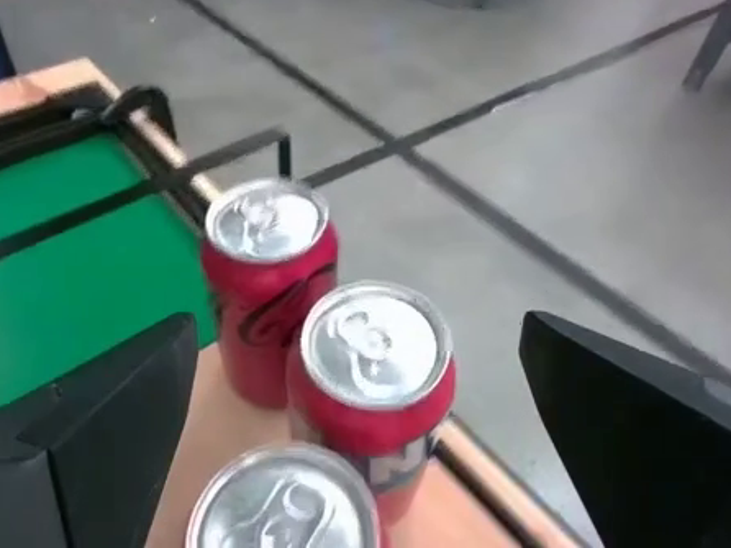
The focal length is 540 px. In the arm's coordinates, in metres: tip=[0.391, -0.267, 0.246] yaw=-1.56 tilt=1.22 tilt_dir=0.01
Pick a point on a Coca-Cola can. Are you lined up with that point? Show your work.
Coca-Cola can: at (289, 497)
Where the gripper would land if it went straight down: (356, 495)
Gap right in the picture ~ -0.020 m
Gap up in the picture ~ -0.001 m
Picture right, in the arm's axes = (cos(yaw), sin(yaw)) = (cos(-1.56), sin(-1.56)) = (0.011, -1.000)
Picture up, in the arm's axes = (-sin(yaw), cos(yaw)) = (1.000, 0.011)
Move = gap right * picture right + gap up * picture up = -0.020 * (0.011, -1.000) + (-0.001) * (1.000, 0.011) = (-0.001, 0.020) m
Target = tip + move = (0.391, -0.267) + (-0.001, 0.020) = (0.390, -0.247) m
Length of the move = sqrt((-0.001)**2 + 0.020**2) = 0.02002 m
Lined up (within 0.02 m)? 0.02002 >= 0.02, so no
